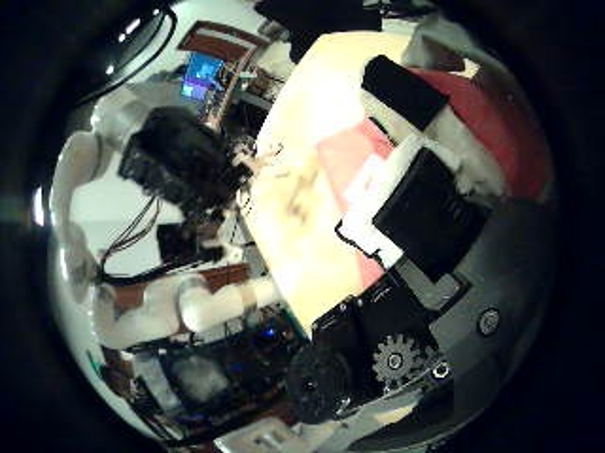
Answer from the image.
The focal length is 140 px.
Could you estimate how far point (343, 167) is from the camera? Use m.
Depth: 0.242 metres.
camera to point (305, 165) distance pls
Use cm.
31.8 centimetres, roughly.
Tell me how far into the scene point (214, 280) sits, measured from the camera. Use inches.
55.9 inches.
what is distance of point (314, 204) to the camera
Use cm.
That's 30.5 centimetres.
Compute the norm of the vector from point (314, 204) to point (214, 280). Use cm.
My estimate is 164.6 centimetres.
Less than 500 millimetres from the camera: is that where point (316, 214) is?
Yes.
